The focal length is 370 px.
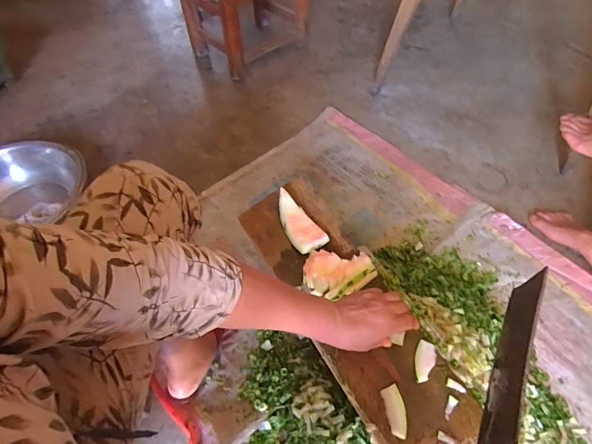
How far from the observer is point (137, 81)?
137.6cm

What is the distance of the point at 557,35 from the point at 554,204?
1056mm

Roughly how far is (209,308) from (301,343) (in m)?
0.458

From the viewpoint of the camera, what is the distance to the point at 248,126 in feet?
4.015

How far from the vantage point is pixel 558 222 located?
0.914m

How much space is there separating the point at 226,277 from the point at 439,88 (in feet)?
4.033

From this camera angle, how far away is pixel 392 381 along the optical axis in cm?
53.4

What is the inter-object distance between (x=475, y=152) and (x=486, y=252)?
1.331 ft

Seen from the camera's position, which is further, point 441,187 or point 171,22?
point 171,22

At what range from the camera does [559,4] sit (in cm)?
171.1

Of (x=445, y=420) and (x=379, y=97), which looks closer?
(x=445, y=420)

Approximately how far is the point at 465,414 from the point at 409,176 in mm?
689

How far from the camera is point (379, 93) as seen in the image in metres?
1.282

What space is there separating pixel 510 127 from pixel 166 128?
1.121 metres

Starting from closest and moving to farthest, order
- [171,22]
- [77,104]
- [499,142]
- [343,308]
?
[343,308] → [499,142] → [77,104] → [171,22]

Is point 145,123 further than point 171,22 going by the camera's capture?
No

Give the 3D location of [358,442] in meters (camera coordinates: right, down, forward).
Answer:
(0.109, 0.385, 0.648)

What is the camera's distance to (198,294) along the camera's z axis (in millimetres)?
358

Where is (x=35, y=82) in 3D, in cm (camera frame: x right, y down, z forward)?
(-96.9, -51.9, 138.6)

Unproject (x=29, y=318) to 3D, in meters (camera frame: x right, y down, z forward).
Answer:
(-0.176, 0.064, 0.246)

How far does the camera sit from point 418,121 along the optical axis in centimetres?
122.1

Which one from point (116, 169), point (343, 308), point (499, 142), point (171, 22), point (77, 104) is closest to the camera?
point (116, 169)

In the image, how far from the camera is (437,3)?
1758 mm
